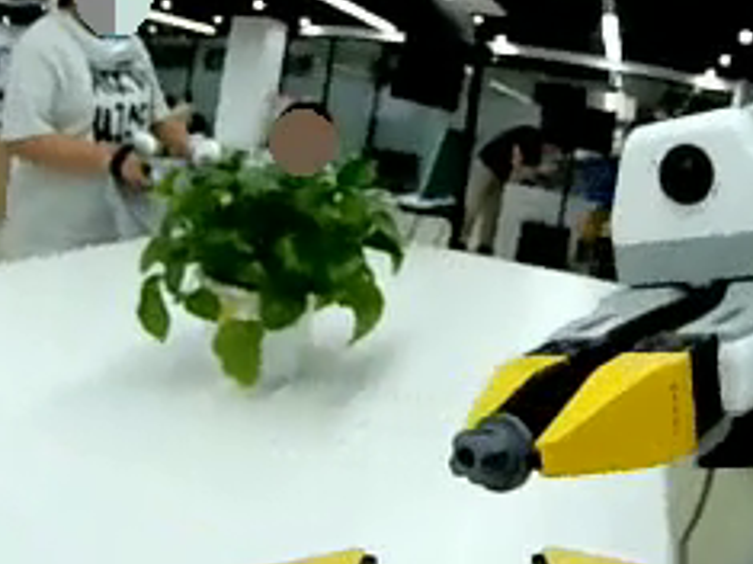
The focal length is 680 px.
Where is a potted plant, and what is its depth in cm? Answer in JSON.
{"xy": [257, 248], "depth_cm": 77.0}
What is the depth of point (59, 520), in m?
0.467
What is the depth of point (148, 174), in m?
1.480
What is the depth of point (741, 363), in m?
0.172
